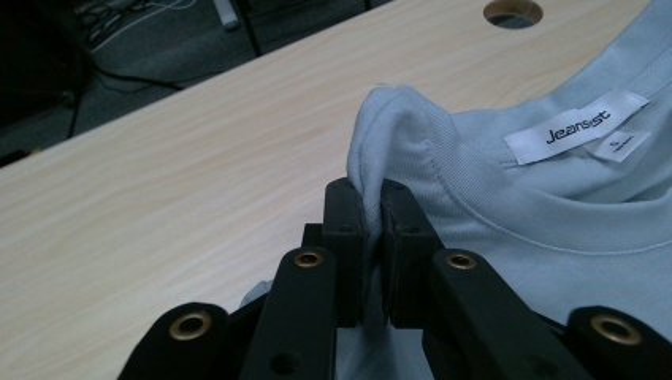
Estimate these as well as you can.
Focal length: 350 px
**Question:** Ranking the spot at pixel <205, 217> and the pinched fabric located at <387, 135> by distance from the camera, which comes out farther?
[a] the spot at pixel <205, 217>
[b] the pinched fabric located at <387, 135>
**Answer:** a

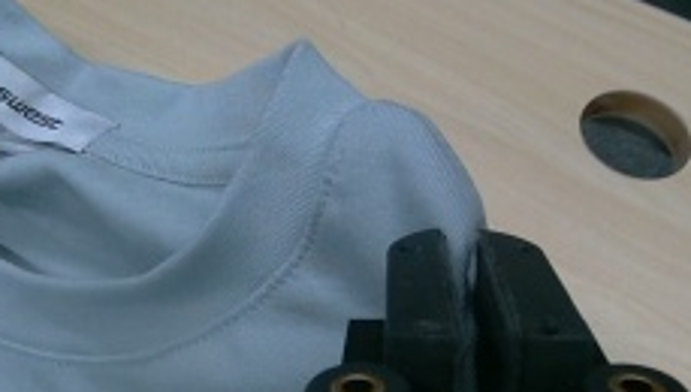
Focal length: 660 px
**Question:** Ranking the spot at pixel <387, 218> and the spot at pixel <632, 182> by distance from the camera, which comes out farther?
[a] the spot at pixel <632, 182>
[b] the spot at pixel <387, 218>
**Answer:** a

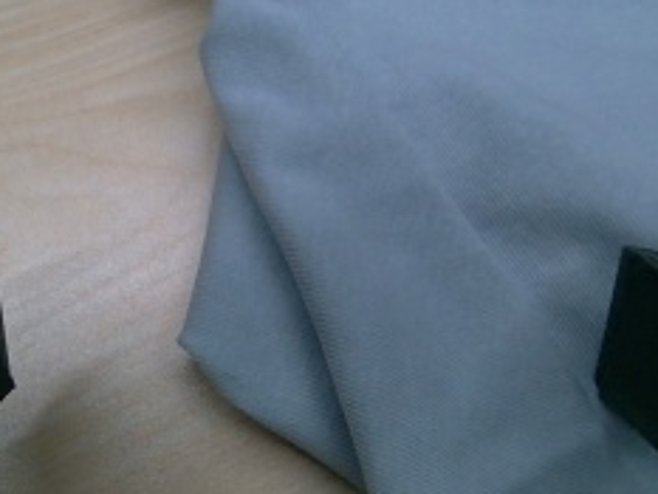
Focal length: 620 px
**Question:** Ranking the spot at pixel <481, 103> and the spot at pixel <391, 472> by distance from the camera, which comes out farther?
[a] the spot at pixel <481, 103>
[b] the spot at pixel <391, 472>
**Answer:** a

